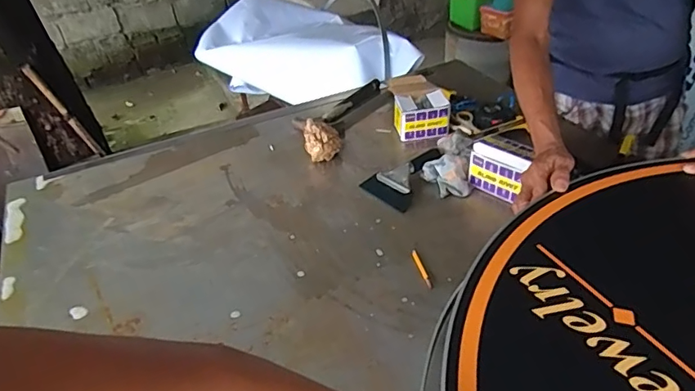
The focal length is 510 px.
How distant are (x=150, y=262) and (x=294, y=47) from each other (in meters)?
1.050

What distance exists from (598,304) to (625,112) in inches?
29.97

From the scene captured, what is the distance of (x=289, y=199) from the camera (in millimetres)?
1035

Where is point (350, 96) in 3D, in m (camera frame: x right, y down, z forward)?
(0.008, -0.267, 1.360)

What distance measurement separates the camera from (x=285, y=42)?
5.813ft

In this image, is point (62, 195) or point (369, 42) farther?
point (369, 42)

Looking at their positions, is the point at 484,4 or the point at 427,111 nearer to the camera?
the point at 427,111

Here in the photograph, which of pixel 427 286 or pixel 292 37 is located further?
pixel 292 37

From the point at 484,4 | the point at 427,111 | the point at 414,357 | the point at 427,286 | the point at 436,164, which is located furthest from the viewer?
the point at 484,4

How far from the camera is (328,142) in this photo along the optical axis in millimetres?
1109

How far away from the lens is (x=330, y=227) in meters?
0.956

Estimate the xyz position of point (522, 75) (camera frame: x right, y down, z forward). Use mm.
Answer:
(318, -217, 918)

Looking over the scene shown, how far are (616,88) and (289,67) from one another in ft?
3.351

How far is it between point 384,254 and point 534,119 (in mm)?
348

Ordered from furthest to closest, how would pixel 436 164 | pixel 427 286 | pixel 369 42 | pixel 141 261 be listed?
pixel 369 42 > pixel 436 164 > pixel 141 261 > pixel 427 286

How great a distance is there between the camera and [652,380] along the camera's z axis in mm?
498

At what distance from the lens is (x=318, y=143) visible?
1.105 m

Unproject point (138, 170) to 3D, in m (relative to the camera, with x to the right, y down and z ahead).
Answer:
(-0.480, -0.057, 1.162)

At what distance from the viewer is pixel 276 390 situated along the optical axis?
30.7 cm

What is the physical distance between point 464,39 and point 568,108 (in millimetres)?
1501

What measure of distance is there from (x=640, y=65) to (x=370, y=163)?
0.618m

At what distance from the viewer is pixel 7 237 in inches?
40.14

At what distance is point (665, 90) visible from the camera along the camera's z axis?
3.797 ft
